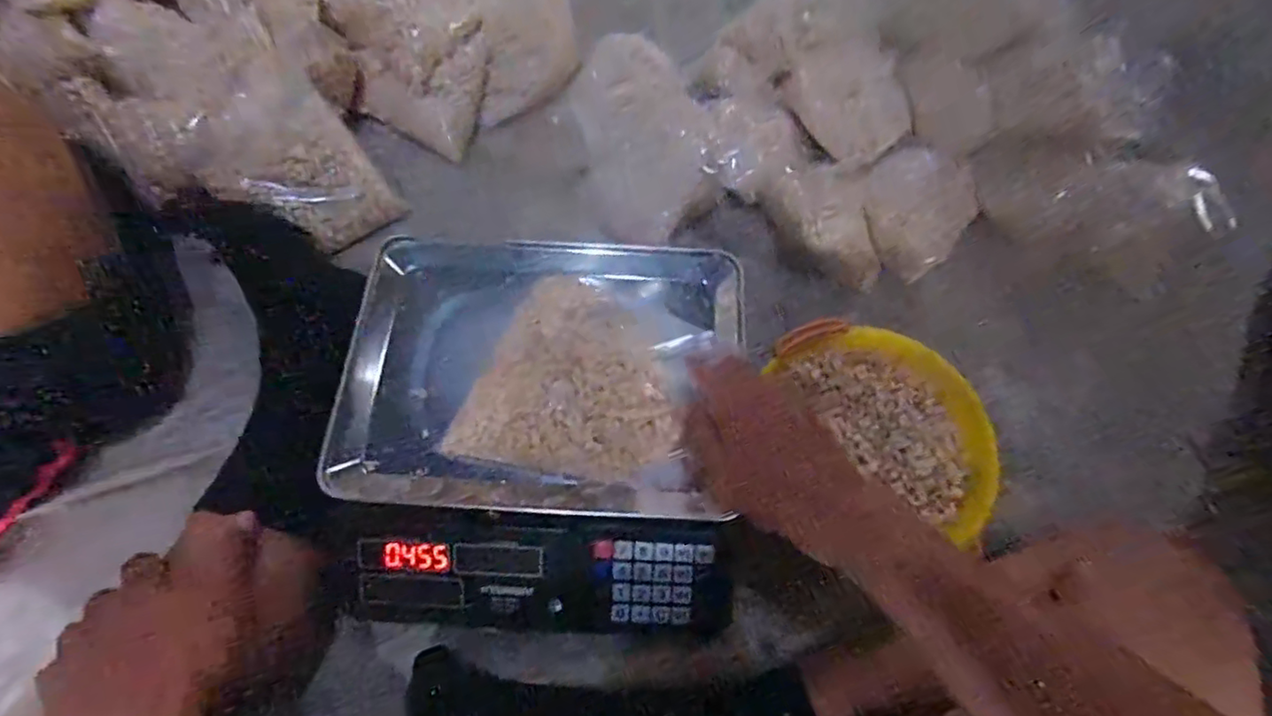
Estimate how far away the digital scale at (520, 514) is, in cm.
51.3
